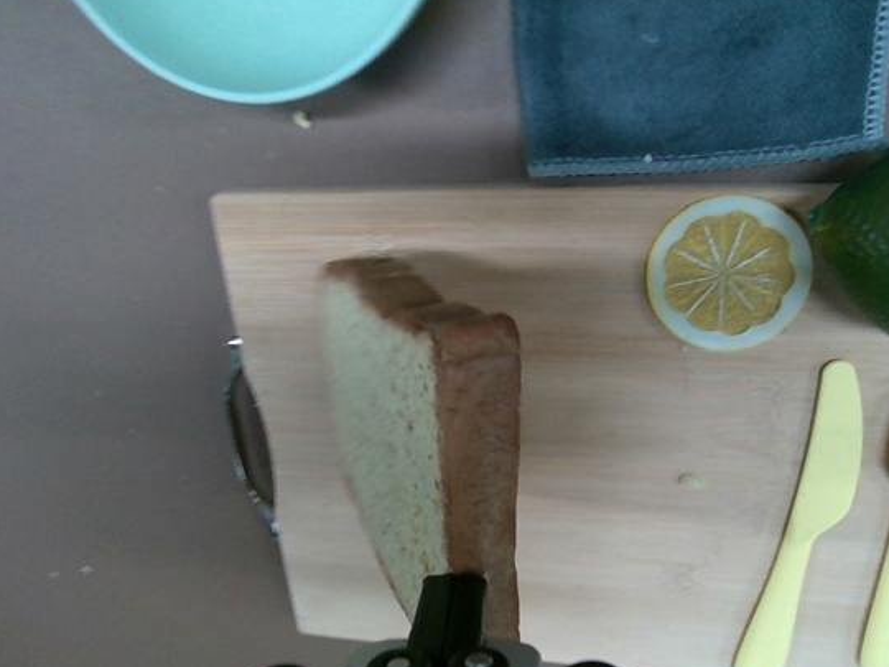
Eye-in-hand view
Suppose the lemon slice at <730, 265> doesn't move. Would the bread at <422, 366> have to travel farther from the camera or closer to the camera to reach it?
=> farther
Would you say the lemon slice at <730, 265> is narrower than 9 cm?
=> yes
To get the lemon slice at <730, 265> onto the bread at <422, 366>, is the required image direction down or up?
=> down
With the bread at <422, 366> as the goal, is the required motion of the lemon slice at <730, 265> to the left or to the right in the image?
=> left
